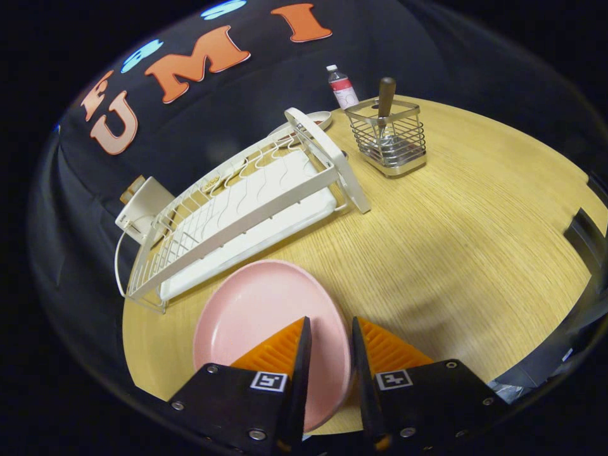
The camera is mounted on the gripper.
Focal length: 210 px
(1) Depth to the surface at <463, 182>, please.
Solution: 18.5 centimeters or so.
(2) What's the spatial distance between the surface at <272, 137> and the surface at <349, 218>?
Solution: Approximately 23.5 centimeters.
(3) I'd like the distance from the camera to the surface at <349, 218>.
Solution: 22.5 centimeters from the camera.
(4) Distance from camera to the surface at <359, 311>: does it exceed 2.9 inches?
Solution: Yes.
